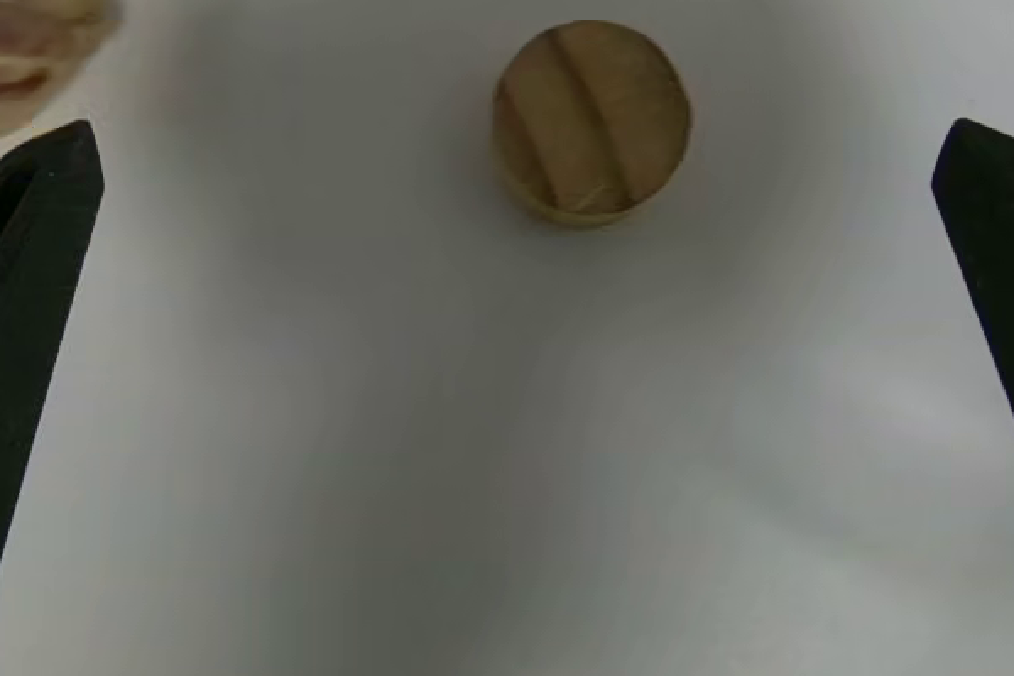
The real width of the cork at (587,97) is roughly 3.3 centimetres.
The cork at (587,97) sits 18.0 centimetres from the camera.
